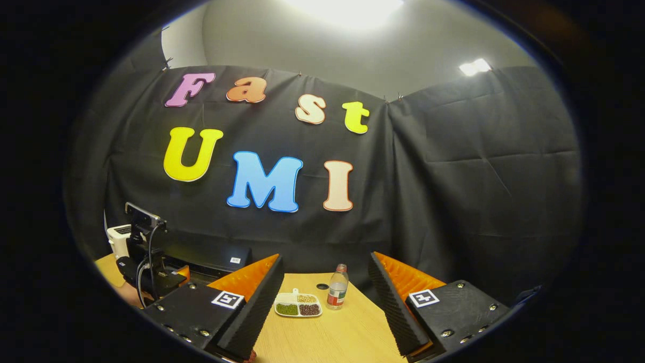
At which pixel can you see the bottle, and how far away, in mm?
(337, 294), 415 mm

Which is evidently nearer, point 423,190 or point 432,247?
point 432,247

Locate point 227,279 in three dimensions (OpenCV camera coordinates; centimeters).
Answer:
(-6.7, 7.7, 8.8)

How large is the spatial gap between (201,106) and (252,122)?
338 millimetres

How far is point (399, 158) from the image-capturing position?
0.938 m

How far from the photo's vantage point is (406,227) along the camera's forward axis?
788 mm

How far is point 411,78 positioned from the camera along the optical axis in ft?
3.646

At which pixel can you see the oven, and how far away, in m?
(210, 258), 0.394 m

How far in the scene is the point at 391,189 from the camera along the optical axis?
3.070 feet

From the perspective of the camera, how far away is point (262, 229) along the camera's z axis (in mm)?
711

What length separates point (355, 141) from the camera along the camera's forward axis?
948 mm

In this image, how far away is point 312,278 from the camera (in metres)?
0.639

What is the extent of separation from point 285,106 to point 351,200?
2.189ft

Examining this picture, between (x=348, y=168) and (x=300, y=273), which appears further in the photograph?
(x=348, y=168)

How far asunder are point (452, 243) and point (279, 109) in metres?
1.134

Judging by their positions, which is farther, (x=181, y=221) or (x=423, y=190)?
(x=423, y=190)

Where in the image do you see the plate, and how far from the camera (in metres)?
(298, 309), 0.400 metres

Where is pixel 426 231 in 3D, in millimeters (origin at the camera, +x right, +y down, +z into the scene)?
(512, 275, 702)

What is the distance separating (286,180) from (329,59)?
1.117 meters

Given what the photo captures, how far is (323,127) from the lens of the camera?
892 mm
